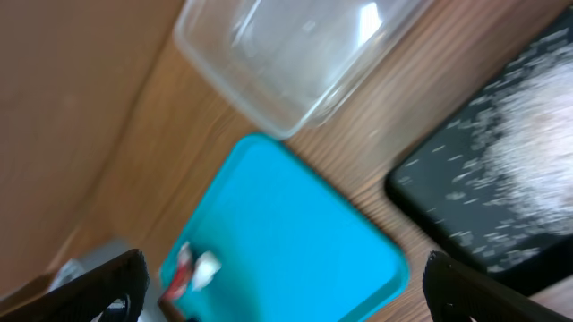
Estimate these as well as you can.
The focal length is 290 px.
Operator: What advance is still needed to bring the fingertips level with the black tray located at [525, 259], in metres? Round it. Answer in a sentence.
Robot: For the fingertips to be even with the black tray located at [525, 259], the arm must advance 0.17 metres.
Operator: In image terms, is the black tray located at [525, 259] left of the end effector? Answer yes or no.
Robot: no
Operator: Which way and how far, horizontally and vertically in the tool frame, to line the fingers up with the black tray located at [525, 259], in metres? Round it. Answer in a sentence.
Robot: The alignment correction needed for the black tray located at [525, 259] in the gripper's own frame is 0.27 metres to the right and 0.16 metres down.
